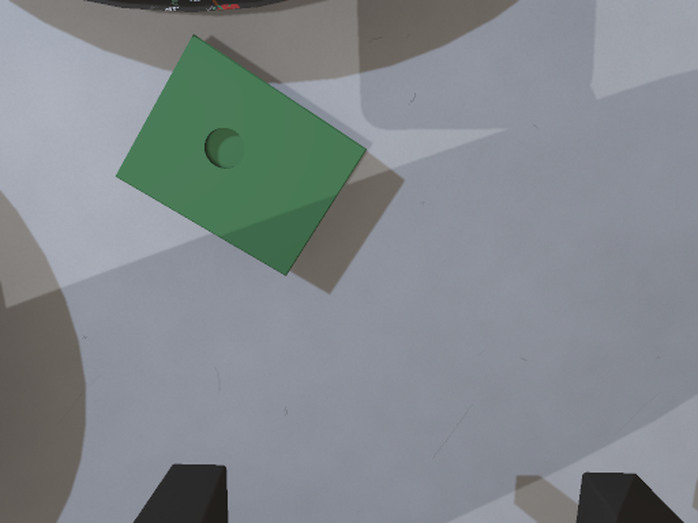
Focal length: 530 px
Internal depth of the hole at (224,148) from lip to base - 4 mm
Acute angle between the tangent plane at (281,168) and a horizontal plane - 0 degrees
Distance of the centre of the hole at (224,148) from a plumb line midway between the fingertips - 68 mm
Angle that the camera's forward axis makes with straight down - 15 degrees
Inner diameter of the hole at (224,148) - 12 mm
